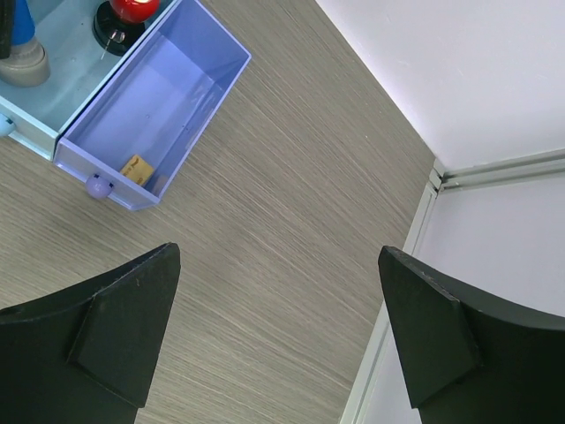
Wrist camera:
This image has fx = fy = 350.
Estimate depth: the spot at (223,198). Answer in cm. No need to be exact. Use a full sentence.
The depth of the spot at (223,198) is 37 centimeters.

